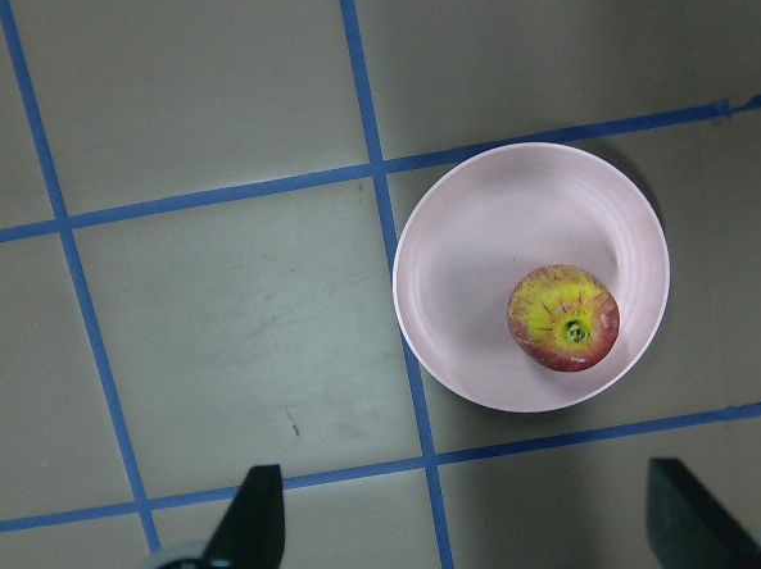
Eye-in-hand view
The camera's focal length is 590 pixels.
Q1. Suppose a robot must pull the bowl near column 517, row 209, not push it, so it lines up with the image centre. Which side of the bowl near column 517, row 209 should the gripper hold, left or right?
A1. left

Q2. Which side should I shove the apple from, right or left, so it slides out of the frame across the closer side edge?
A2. left

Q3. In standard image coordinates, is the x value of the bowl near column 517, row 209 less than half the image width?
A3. no

